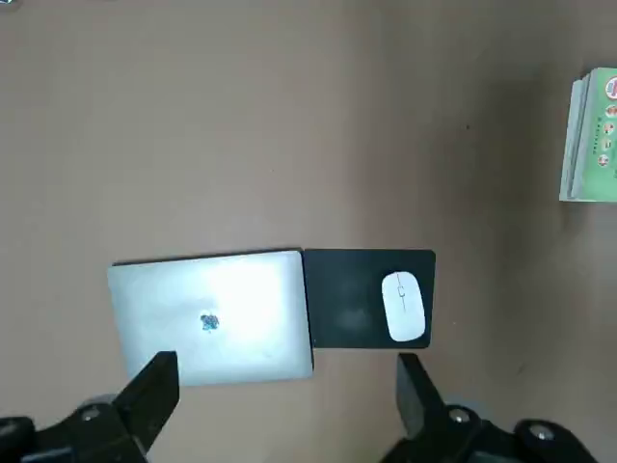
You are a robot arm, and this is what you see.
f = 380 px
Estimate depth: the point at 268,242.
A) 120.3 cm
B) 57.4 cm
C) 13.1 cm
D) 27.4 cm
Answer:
B
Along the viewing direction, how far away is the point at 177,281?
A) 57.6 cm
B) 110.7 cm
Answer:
A
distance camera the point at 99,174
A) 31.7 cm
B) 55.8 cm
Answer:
B
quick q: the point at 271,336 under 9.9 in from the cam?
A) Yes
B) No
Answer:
B
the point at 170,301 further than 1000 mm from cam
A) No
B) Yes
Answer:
A
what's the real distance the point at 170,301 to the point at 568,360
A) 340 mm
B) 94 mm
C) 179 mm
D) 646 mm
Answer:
D
